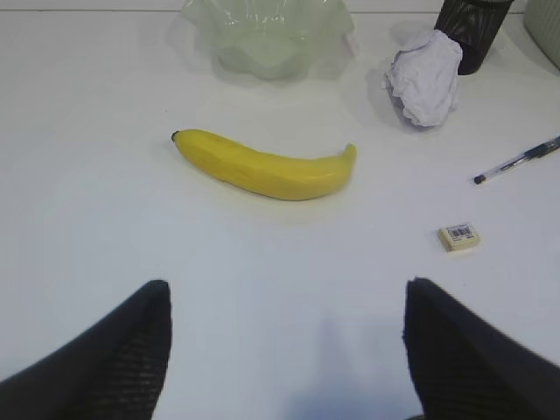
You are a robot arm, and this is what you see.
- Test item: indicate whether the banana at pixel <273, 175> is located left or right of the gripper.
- Left
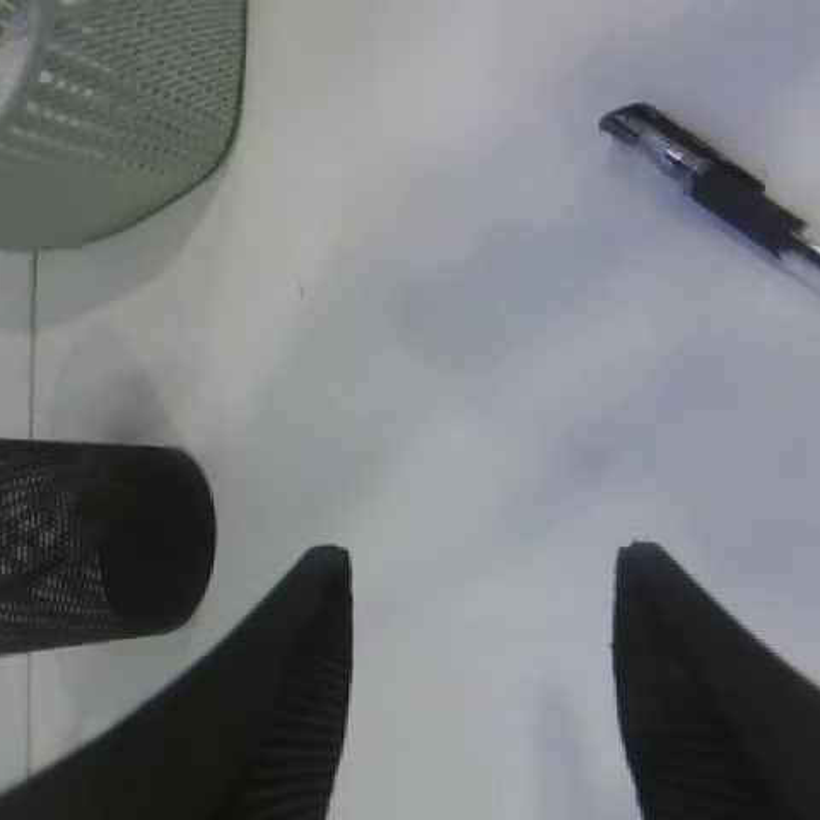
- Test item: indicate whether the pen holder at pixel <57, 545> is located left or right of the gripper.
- Left
